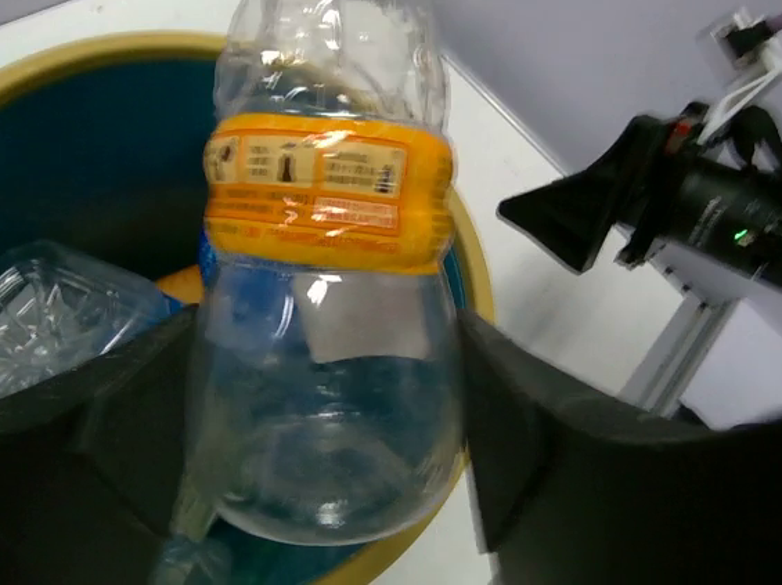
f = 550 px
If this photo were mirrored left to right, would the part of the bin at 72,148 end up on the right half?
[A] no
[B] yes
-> [B] yes
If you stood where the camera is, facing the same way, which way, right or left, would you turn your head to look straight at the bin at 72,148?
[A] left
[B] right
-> [A] left
